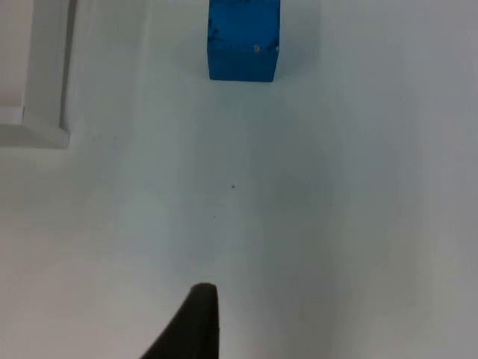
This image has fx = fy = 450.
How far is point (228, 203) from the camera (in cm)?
34.4
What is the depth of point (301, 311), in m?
0.329
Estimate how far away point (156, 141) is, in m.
0.353
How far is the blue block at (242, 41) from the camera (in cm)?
31.1
